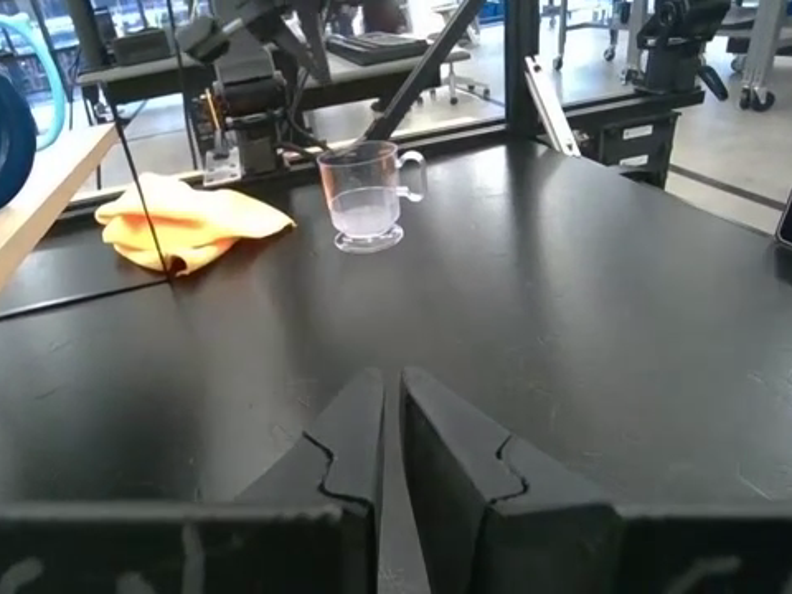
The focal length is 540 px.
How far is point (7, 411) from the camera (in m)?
0.360
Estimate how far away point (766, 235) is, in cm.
41.3
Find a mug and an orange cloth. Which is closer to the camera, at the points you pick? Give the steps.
Mug: pixel (365, 190), depth ~ 47.2 cm
Orange cloth: pixel (203, 220), depth ~ 52.3 cm
Comparison: 47.2 < 52.3
Closer: mug
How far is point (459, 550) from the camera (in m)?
0.070
